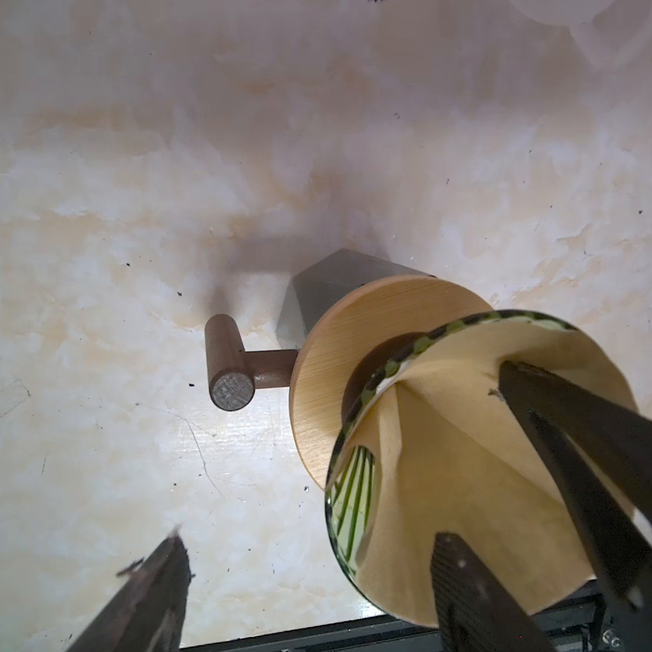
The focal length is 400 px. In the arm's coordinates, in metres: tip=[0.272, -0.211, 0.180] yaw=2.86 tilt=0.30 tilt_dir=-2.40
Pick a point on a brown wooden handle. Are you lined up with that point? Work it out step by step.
Brown wooden handle: at (240, 370)
Where the gripper would land: (262, 361)
Error right in the image ≈ -0.014 m
Error up in the image ≈ 0.022 m, ignoring height (the point only appears below the landing spot because of the viewpoint)
Image right, in the arm's axes = (cos(yaw), sin(yaw)) = (cos(2.86), sin(2.86)) = (-0.961, 0.278)
Image up, in the arm's axes = (-sin(yaw), cos(yaw)) = (-0.278, -0.961)
Move = error right × image right + error up × image up = -0.014 × (-0.961, 0.278) + 0.022 × (-0.278, -0.961) = (0.007, -0.025) m
Target = tip + move = (0.272, -0.211) + (0.007, -0.025) = (0.279, -0.236) m
Distance to move = √(0.007² + (-0.025)²) = 0.026 m
Lined up (within 0.02 m)? 0.026 ≥ 0.02, so no
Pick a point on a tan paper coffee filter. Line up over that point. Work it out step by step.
Tan paper coffee filter: at (437, 466)
Where the gripper would land: (262, 361)
Error right in the image ≈ 0.061 m
Error up in the image ≈ -0.009 m
Image right, in the arm's axes = (cos(yaw), sin(yaw)) = (cos(2.86), sin(2.86)) = (-0.961, 0.278)
Image up, in the arm's axes = (-sin(yaw), cos(yaw)) = (-0.278, -0.961)
Move = error right × image right + error up × image up = 0.061 × (-0.961, 0.278) + (-0.009) × (-0.278, -0.961) = (-0.056, 0.026) m
Target = tip + move = (0.272, -0.211) + (-0.056, 0.026) = (0.216, -0.185) m
Distance to move = √((-0.056)² + 0.026²) = 0.062 m
Lined up before moving (within 0.02 m)? 0.062 ≥ 0.02, so no
